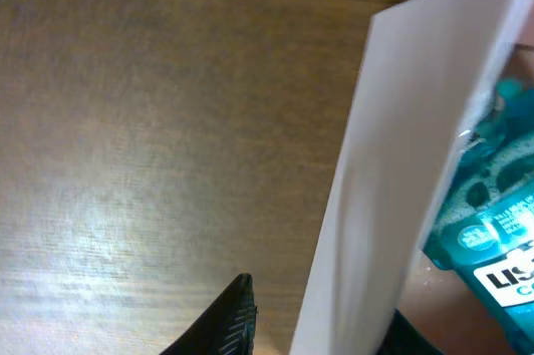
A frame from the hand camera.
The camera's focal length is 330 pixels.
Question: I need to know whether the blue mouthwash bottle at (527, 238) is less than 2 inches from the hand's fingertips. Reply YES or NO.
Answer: NO.

